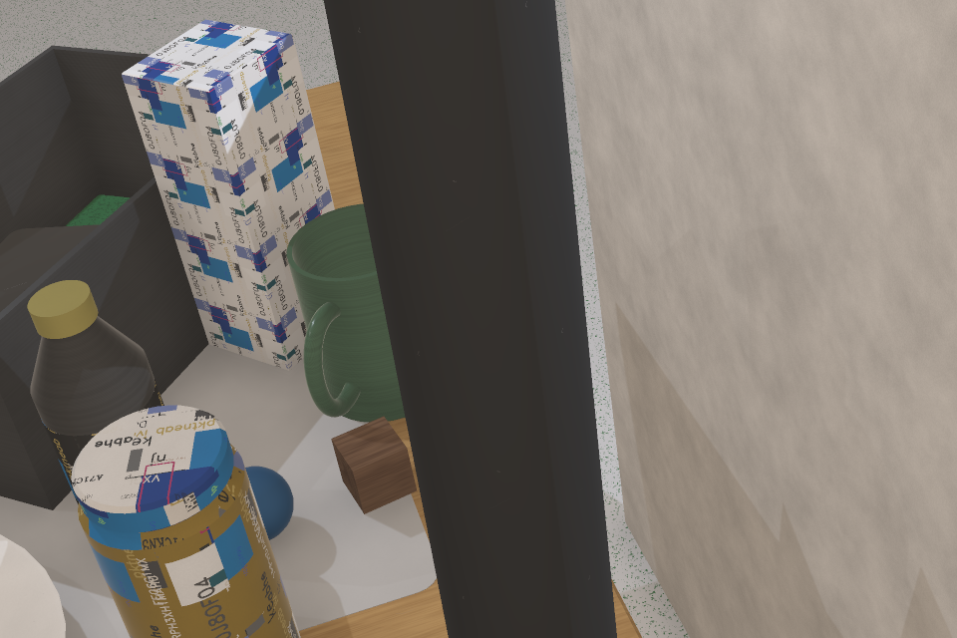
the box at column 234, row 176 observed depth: 77.5 cm.
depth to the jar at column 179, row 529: 57.6 cm.
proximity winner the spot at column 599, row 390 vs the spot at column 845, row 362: The spot at column 845, row 362.
